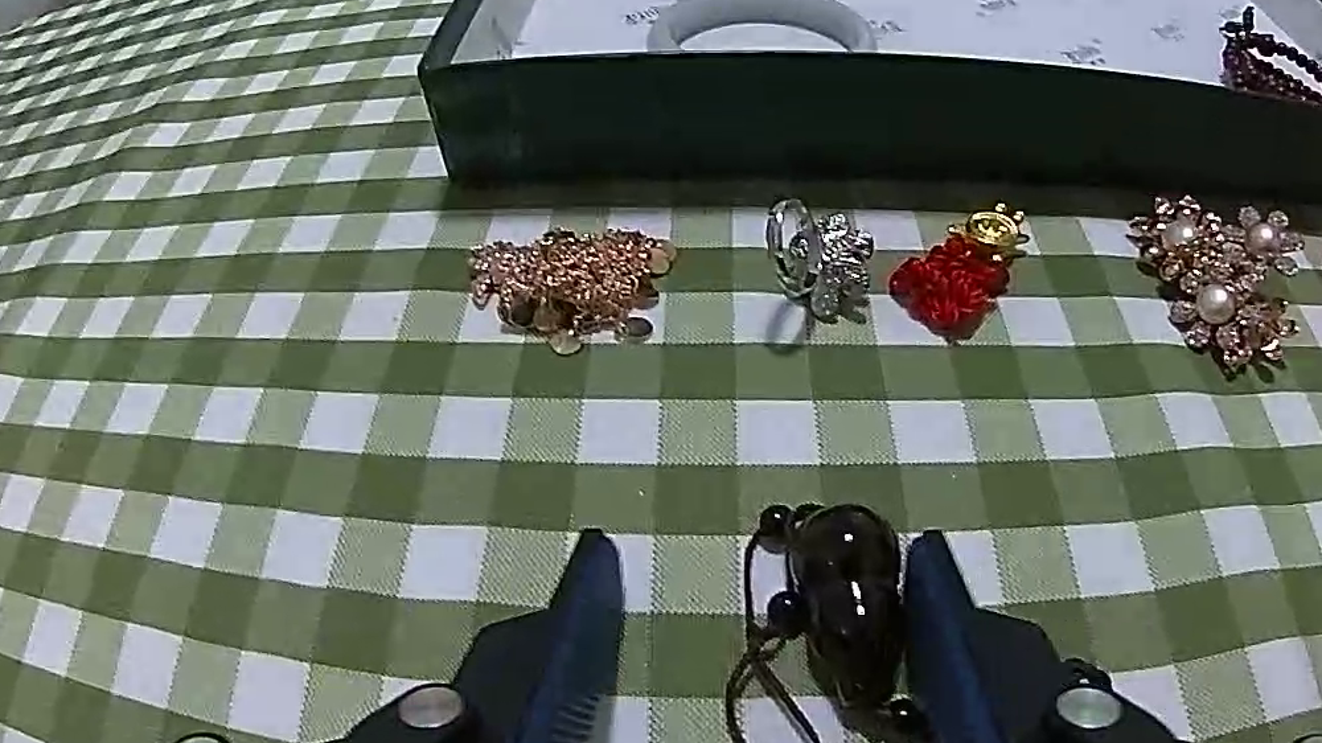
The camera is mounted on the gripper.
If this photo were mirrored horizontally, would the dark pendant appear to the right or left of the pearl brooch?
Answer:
right
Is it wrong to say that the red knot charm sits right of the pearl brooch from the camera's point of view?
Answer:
yes
